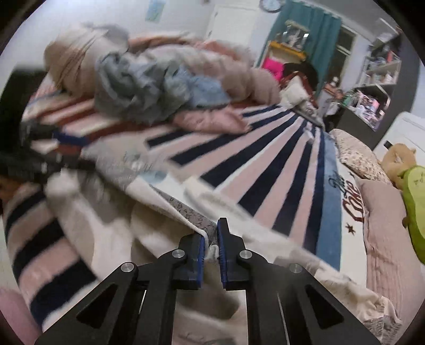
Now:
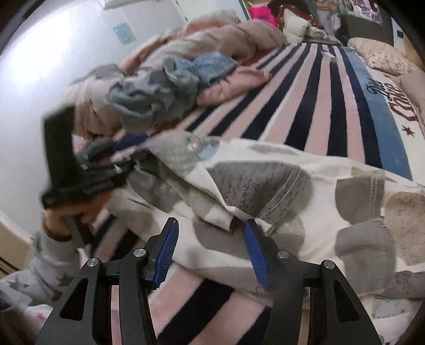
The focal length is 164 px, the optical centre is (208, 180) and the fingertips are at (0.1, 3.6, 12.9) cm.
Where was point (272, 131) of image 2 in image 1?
[231, 185]
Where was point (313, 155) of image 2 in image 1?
[260, 224]
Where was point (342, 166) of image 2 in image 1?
[284, 245]
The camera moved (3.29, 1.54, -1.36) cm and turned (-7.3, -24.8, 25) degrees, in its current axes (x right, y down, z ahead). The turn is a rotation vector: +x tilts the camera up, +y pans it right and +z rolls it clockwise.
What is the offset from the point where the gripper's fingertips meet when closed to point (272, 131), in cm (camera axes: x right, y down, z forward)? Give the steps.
Match in image 1: (231, 185)
Lens distortion: too large to triangulate
Estimated depth ≈ 24.0 cm
Right of the camera ≈ 10.3 cm
Down from the camera ≈ -7.9 cm
From the fingertips = (right, down, depth) − fingertips = (10.3, -7.9, 24.0) − (0.1, 3.6, 12.9) = (10.2, -11.5, 11.1) cm
Between the fingers? no
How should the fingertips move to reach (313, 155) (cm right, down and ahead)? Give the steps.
Match in image 1: (260, 224)
Lens distortion: too large to triangulate
Estimated depth ≈ 17.6 cm
Right of the camera ≈ 13.4 cm
Down from the camera ≈ -3.3 cm
From the fingertips = (right, down, depth) − fingertips = (13.4, -3.3, 17.6) − (0.1, 3.6, 12.9) = (13.3, -6.9, 4.7) cm
Between the fingers? no
